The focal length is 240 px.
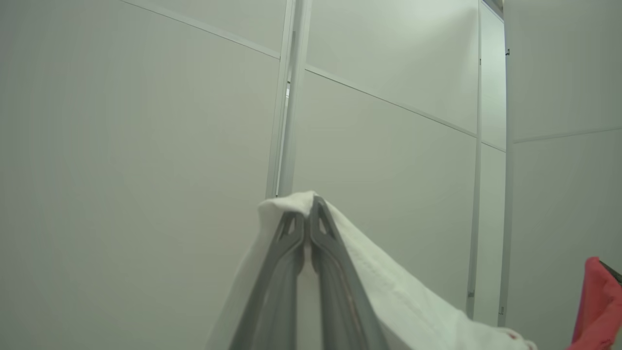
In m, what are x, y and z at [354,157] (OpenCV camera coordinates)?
(0.140, -0.087, 0.770)

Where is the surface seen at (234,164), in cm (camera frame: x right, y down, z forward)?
(-19.1, -5.2, 59.2)

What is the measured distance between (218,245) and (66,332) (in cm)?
30.8

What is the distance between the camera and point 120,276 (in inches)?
18.11

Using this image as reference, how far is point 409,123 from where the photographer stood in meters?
0.886

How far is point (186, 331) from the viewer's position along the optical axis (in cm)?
51.7

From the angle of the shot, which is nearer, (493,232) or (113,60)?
(113,60)

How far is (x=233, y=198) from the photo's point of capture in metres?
0.587

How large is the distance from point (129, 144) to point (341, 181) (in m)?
0.541

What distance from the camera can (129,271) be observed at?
0.469 meters

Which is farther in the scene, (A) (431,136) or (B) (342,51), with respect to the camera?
(A) (431,136)

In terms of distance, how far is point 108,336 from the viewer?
44.1 centimetres

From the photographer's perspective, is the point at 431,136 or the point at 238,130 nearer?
the point at 238,130

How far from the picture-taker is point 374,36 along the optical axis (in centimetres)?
80.4

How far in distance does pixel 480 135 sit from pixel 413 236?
0.562 meters

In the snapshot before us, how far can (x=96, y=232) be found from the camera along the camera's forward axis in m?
0.443

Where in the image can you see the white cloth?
(389, 302)

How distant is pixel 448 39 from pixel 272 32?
2.557 ft
